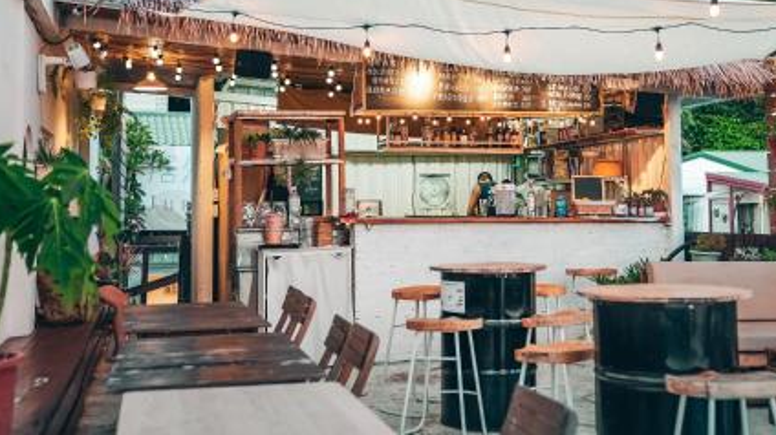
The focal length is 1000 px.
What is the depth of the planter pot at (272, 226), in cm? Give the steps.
Opposite edges: (274, 211), (272, 245)
Actual size: about 28.1 cm
Size in the image = sqrt((274 - 272)^2 + (245 - 211)^2) = 34 px
Depth = focal length * actual size / size in the image = 1000 * 28.1 / 34 = 826.5 cm
